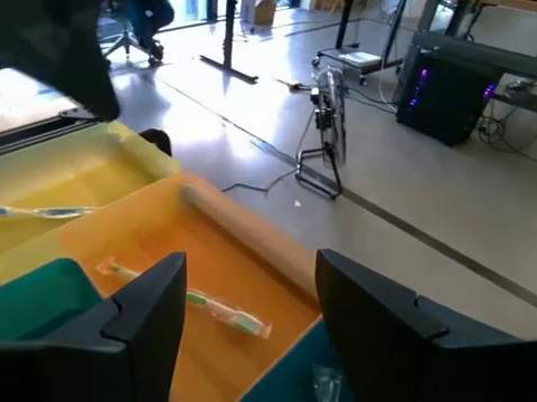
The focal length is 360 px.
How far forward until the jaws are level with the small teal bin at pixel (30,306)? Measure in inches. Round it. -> 8 inches in the pointing direction.
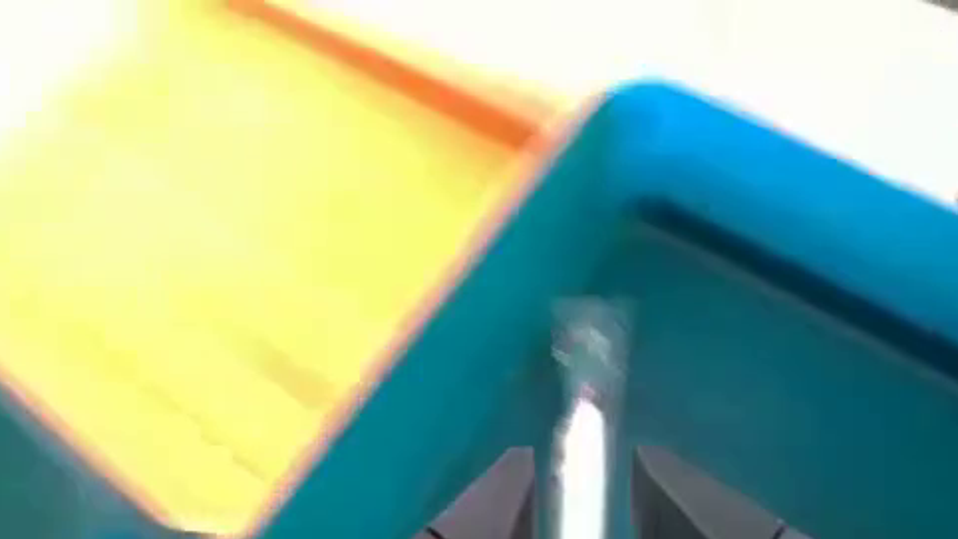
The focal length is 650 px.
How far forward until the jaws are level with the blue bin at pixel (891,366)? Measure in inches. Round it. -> 4 inches in the pointing direction.
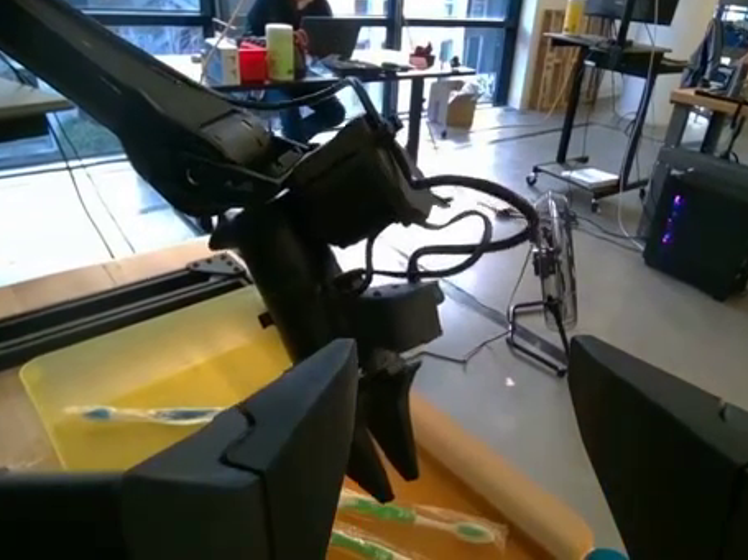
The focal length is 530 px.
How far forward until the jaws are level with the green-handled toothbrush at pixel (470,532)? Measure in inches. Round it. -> 9 inches in the pointing direction.
